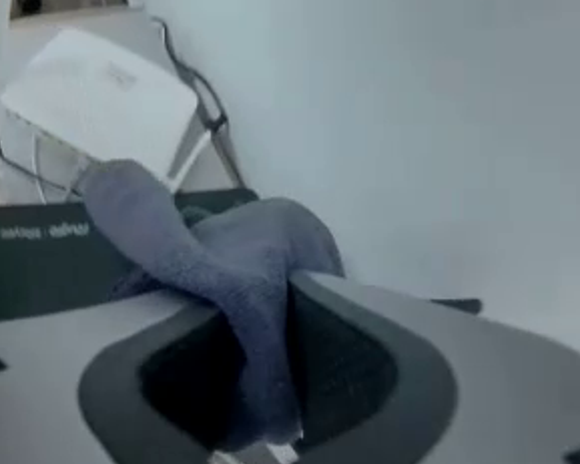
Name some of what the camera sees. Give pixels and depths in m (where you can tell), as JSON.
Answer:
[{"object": "cloth", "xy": [211, 252]}, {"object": "black router", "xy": [41, 258], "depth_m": 0.203}]

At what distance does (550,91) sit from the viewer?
0.11 m

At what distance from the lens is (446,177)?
0.610ft

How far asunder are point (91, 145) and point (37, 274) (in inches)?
4.74

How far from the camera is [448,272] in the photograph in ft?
0.74

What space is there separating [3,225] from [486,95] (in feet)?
1.12

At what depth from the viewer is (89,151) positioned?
0.783 feet

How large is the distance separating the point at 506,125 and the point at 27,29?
1.551 ft

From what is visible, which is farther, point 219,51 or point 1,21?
point 219,51

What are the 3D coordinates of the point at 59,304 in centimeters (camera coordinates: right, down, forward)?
(-17.1, 6.7, 20.8)

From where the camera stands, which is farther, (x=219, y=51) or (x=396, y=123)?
(x=219, y=51)

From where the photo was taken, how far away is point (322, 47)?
20.7 centimetres

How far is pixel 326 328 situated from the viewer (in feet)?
0.31

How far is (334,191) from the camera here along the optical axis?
0.928ft

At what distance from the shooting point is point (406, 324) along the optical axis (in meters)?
0.08

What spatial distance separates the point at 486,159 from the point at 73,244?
0.971 feet

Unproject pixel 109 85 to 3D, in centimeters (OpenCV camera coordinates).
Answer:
(-18.2, -13.4, 24.7)

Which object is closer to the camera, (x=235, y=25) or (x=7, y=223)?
(x=7, y=223)
